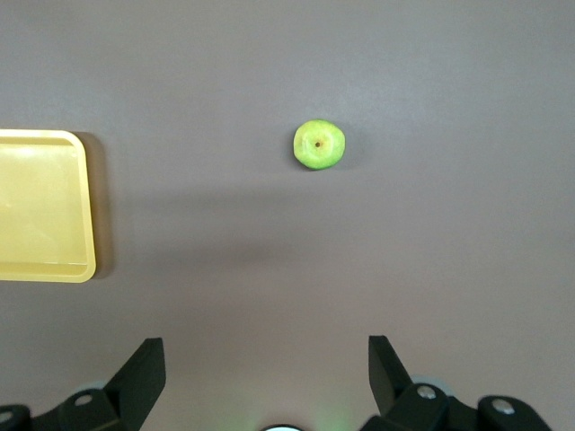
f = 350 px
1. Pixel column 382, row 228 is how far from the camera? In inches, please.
23.4 in
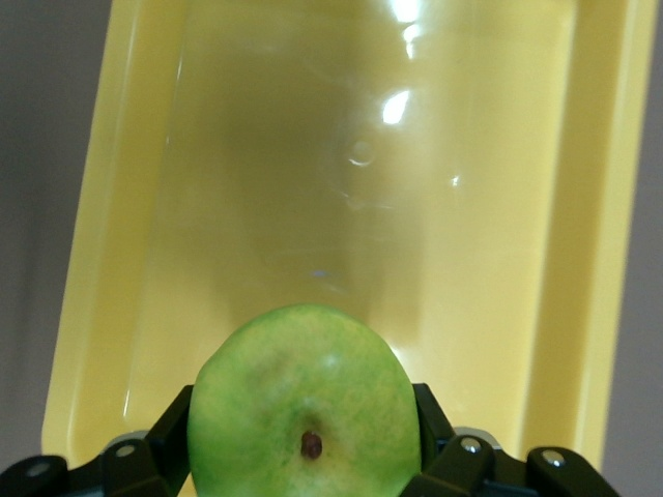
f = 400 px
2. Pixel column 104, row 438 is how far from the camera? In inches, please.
7.6 in
